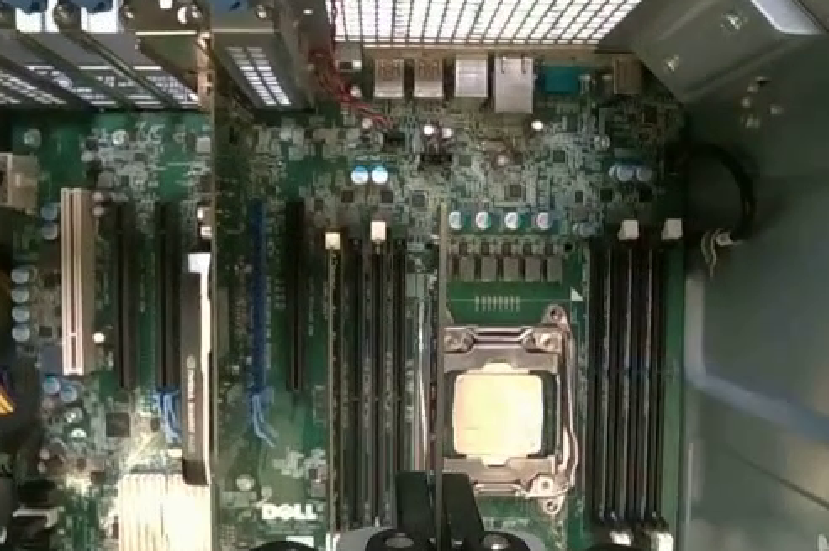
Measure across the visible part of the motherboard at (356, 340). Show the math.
Actual size ≈ 30.7 cm
Edge pixels: (41, 372), (680, 309)
Apparent size = √((680 - 41)² + (372 - 309)²) = 642 px
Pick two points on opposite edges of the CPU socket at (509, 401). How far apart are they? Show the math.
Actual size ≈ 8.0 cm
Edge pixels: (509, 328), (509, 494)
Apparent size = 494 - 328 = 166 px
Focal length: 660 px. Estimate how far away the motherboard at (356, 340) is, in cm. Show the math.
Distance = focal length × actual size / apparent size = 660 × 30.7 / 642 = 31.6 cm
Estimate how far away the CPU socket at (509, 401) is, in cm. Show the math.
Distance = focal length × actual size / apparent size = 660 × 8.0 / 166 = 31.8 cm
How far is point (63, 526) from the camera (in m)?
0.320
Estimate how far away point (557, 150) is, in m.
0.314
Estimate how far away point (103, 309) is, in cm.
31.5
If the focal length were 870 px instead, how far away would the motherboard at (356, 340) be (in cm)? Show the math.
Distance = focal length × actual size / apparent size = 870 × 30.7 / 642 = 41.6 cm
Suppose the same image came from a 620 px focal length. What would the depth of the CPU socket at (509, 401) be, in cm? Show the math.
Distance = focal length × actual size / apparent size = 620 × 8.0 / 166 = 29.9 cm
